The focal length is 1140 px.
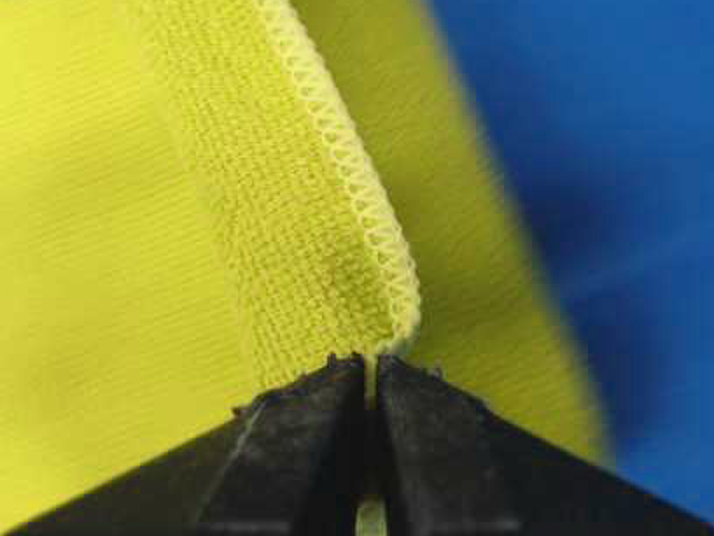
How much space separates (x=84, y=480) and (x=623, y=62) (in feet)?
0.48

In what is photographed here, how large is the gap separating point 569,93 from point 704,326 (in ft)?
0.20

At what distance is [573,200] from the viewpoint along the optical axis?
24.6cm

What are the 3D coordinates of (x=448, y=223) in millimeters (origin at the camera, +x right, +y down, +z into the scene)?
(18, -9, 225)

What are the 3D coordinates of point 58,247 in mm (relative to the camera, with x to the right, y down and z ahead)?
(-61, -4, 236)

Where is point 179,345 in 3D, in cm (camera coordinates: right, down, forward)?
(-3.6, 1.6, 22.8)

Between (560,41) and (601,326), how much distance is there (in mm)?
67

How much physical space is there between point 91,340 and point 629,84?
13.0cm

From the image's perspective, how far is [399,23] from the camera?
24.0cm

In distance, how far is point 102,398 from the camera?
0.23 m

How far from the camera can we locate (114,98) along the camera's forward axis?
0.24 metres

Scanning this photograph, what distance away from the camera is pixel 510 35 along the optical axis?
259mm

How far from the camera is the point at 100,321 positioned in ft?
0.76

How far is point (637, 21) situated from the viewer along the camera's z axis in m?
0.26

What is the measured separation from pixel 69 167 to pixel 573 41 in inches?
4.50

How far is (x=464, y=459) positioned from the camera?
0.10 metres

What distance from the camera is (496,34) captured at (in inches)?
10.20
